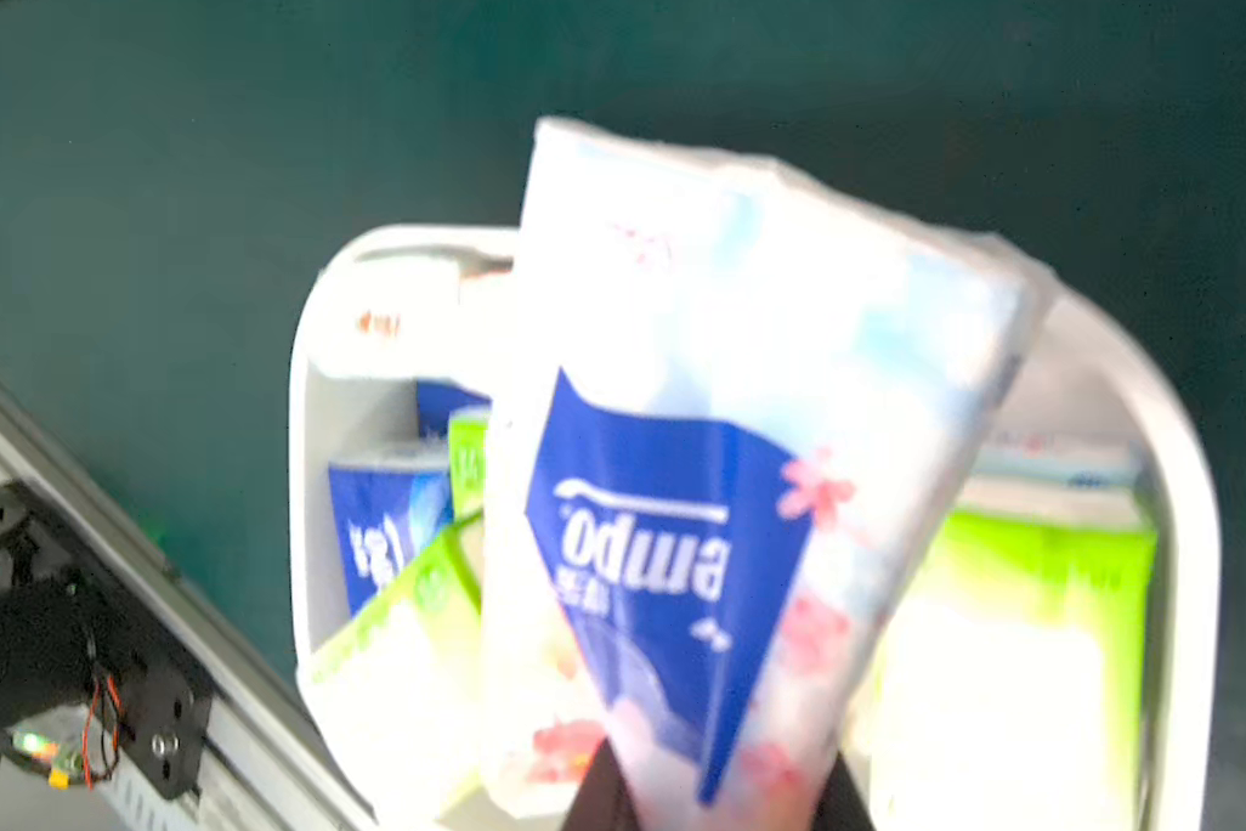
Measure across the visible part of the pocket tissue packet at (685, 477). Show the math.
Real span ~ 7.5 cm
Edges: (548, 810), (808, 180)
Span in the image = sqrt((808 - 548)**2 + (810 - 180)**2) = 682 px
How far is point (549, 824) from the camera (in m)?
0.236
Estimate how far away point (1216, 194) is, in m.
0.194
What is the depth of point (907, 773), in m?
0.185
